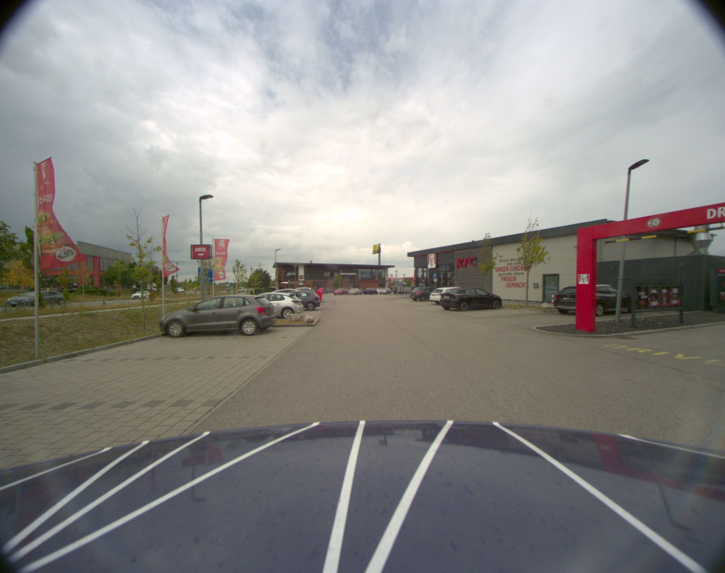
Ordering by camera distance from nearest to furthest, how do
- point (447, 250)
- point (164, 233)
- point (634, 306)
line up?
point (634, 306) < point (164, 233) < point (447, 250)

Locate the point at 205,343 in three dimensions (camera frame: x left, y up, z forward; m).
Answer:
(5.16, -1.87, 8.51)

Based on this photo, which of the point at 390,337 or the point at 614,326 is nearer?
the point at 390,337

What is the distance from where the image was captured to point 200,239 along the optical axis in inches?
467

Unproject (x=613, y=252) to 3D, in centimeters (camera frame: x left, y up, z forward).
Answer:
(-1759, 241, 1814)

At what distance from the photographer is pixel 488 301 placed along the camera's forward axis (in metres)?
16.8

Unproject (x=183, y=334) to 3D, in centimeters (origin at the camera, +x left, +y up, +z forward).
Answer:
(607, -162, 879)

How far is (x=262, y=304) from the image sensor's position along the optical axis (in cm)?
1012

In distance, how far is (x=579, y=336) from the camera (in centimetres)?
777

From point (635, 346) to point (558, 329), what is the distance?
2.50 metres

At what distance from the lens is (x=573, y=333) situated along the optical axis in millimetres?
8138

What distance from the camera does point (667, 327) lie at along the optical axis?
933 cm

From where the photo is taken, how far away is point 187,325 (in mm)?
8760

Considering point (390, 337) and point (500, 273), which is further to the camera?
point (500, 273)

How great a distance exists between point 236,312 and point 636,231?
1198 cm

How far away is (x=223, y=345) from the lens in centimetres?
809

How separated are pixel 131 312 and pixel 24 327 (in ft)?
20.4

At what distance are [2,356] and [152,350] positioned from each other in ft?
25.7

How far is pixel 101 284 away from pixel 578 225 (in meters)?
91.4

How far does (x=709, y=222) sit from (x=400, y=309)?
47.1ft

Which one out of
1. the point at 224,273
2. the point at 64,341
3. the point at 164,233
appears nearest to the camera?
the point at 64,341

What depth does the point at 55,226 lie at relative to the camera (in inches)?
374

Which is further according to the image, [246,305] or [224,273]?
[224,273]
